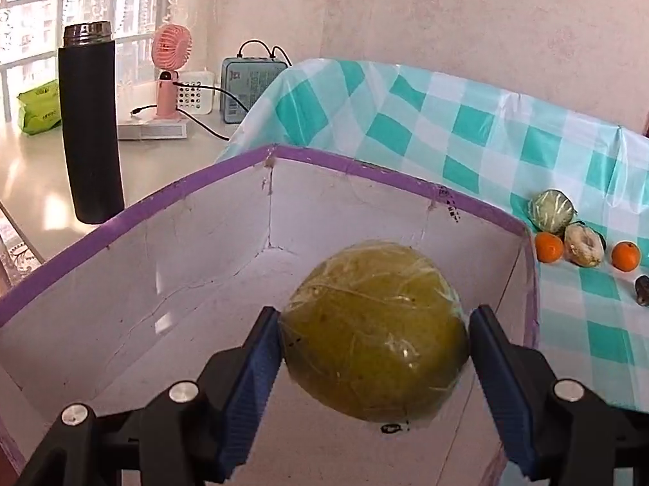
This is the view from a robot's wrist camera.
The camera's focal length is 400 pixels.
Q1. If someone meant to list the small pink fan at (172, 71) and the wrapped yellow-green fruit at (374, 331) from right to left but mistakenly went left to right, which would they name first, the small pink fan at (172, 71) or the wrapped yellow-green fruit at (374, 331)?
A1. The small pink fan

Q2. Which would a lidar pulse from the camera bounce back from sooner: the wrapped yellow-green fruit at (374, 331) or the small pink fan at (172, 71)?
A2. The wrapped yellow-green fruit

Q3. If a laser pointer's dot moved from the small pink fan at (172, 71) to the wrapped yellow-green fruit at (374, 331) on a screen displaying this picture, would it travel left or right?
A3. Right

Q4. Does the black flask at (91, 125) fail to be nearer the camera than the small pink fan at (172, 71)?
A4. No

Q5. With +z pointing forward from the camera, does the black flask at (91, 125) have the greater z coordinate compared with the wrapped yellow-green fruit at (374, 331)?
A5. Yes

Q6. The black flask at (91, 125) sits toward which compass direction, east or west, if this photo was taken with the camera level and looking north?
A6. West

